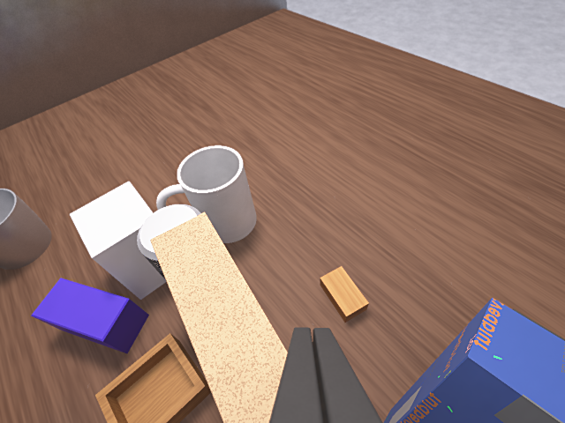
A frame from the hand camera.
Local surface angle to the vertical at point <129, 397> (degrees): 90°
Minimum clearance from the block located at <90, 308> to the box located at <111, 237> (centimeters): 1.2 centimeters
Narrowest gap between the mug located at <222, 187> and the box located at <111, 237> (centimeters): 0.7 centimeters
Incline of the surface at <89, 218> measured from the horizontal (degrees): 0°
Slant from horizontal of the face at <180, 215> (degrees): 0°
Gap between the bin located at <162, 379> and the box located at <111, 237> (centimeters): 6.9 centimeters
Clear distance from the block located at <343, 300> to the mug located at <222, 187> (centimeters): 11.1 centimeters
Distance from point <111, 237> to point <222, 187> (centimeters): 11.1 centimeters
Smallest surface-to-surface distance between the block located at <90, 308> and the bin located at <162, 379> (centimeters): 2.6 centimeters
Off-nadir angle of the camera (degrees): 38°
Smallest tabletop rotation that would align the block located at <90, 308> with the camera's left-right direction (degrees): 17°
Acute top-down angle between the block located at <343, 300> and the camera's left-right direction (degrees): 62°
